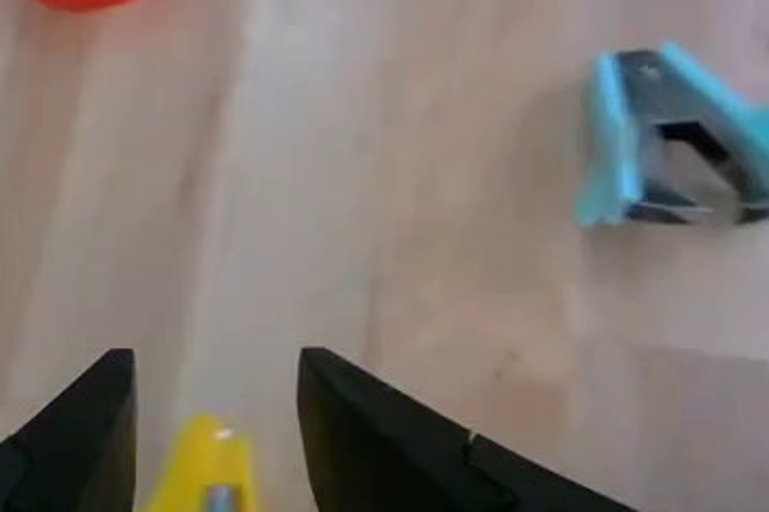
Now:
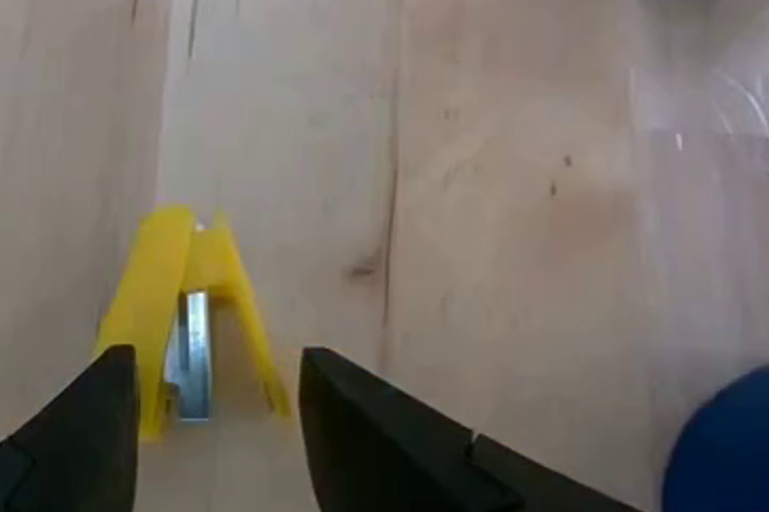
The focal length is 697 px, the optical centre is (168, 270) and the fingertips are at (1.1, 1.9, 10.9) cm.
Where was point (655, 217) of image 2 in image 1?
[579, 405]
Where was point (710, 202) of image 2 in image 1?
[625, 397]
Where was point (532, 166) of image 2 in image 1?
[481, 355]
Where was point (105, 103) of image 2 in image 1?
[154, 280]
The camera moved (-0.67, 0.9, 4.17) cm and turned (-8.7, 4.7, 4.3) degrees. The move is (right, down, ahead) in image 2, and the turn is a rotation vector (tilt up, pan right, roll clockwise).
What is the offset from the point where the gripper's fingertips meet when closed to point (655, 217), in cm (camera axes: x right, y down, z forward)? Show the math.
In image 1: (579, 405)
Lens distortion: small
Without the rotation = (579, 405) rotated by (8.7, -4.7, -4.3) degrees = (505, 267)
Shift in x = 505 - 655 = -150 px
Pixels from centre = 505 - 168 = 337 px
Depth = (focal length * move right - pixels from centre * move ahead) / shift = (697 * (-0.67) - 337 * 4.17) / (-150) = (-466.99 - 1405.29) / (-150) = -1872.28 / (-150) = 12.5 cm
Right of the camera ~ 8.9 cm
Down from the camera ~ -1.0 cm
Offset = (right, down, depth) - fingertips = (8.9, -1.0, 12.5) - (1.1, 1.9, 10.9) = (7.8, -2.9, 1.6) cm
Would the fingertips close on that exact spot? no
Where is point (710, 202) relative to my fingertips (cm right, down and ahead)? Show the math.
In image 1: (625, 397)
Lens distortion: small
Without the rotation = (625, 397) rotated by (8.7, -4.7, -4.3) degrees = (546, 256)
Shift in x = 546 - 710 = -164 px
Pixels from centre = 546 - 168 = 378 px
Depth = (focal length * move right - pixels from centre * move ahead) / shift = (697 * (-0.67) - 378 * 4.17) / (-164) = (-466.99 - 1576.26) / (-164) = -2043.25 / (-164) = 12.5 cm
Right of the camera ~ 9.9 cm
Down from the camera ~ -1.2 cm
Offset = (right, down, depth) - fingertips = (9.9, -1.2, 12.5) - (1.1, 1.9, 10.9) = (8.8, -3.1, 1.6) cm
Would the fingertips close on that exact spot? no
